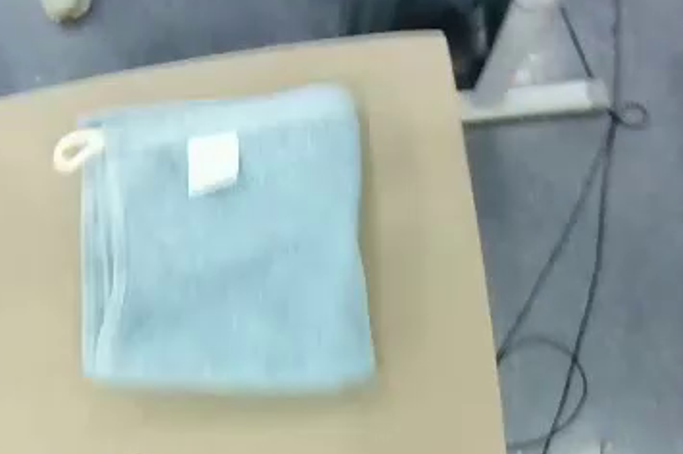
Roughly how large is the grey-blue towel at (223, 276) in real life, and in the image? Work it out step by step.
Real size: about 17.7 cm
Endpoints: (211, 100), (231, 392)
Apparent size = sqrt((231 - 211)^2 + (392 - 100)^2) = 293 px
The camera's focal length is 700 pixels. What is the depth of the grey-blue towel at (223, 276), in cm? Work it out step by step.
Depth = focal length * real size / apparent size = 700 * 17.7 / 293 = 42.3 cm
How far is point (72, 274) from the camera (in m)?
0.428
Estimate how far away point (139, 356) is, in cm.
38.7
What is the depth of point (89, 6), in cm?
140.0
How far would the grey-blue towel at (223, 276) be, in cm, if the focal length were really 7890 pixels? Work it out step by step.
Depth = focal length * real size / apparent size = 7890 * 17.7 / 293 = 476.6 cm
